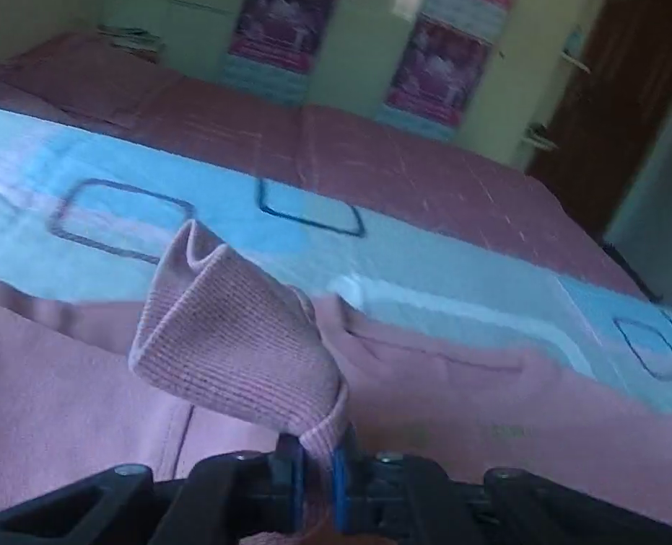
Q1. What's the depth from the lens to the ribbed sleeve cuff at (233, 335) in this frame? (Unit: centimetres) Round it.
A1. 14

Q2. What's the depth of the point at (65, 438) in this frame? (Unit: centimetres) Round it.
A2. 20

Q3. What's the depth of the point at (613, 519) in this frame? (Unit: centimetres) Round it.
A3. 7

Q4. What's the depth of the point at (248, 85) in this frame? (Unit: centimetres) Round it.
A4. 232

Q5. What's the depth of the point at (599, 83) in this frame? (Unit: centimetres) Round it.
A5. 285

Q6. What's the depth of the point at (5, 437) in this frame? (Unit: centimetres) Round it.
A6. 19

